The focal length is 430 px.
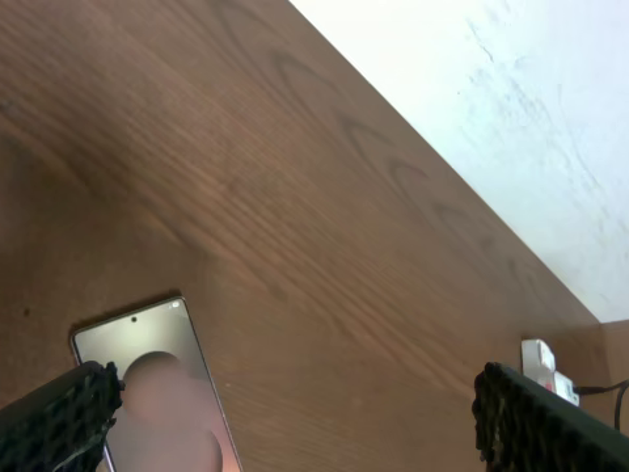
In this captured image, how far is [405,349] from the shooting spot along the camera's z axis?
47.6 centimetres

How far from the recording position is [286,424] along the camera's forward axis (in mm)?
341

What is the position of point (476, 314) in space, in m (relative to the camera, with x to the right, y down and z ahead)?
(0.230, 0.111, 0.616)

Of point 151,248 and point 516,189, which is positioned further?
point 516,189

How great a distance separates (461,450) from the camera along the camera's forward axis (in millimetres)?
499

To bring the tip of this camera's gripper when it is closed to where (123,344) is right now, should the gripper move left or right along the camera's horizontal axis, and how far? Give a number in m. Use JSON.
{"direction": "left", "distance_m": 0.115}

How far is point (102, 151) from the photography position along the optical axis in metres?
0.30

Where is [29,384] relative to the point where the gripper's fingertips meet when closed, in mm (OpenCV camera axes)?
(-155, 49, 134)

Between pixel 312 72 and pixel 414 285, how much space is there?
0.28m

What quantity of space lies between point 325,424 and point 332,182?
243 mm

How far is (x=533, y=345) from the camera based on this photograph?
678 mm

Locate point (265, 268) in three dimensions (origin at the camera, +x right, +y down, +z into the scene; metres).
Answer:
(-0.043, 0.028, 0.371)

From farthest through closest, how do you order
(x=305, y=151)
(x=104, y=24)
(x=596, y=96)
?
(x=596, y=96) → (x=305, y=151) → (x=104, y=24)

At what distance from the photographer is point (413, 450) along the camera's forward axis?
17.31 inches

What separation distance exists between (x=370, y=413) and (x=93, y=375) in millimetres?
367

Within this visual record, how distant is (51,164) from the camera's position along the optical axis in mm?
270

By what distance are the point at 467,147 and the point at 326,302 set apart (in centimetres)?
38.7

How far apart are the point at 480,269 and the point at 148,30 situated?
1.811 ft

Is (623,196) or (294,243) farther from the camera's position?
(623,196)

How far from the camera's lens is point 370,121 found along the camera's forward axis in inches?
22.05

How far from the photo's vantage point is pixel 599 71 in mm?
525

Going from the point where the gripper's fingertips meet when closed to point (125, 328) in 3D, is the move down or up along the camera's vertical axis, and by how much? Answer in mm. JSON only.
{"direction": "down", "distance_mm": 25}

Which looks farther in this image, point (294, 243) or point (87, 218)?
point (294, 243)

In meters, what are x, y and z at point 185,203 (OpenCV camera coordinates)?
(-0.102, -0.025, 0.332)

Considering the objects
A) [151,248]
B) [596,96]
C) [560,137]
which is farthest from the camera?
[560,137]

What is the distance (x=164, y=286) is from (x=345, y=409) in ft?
0.67

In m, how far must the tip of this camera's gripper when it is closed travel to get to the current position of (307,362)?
0.29
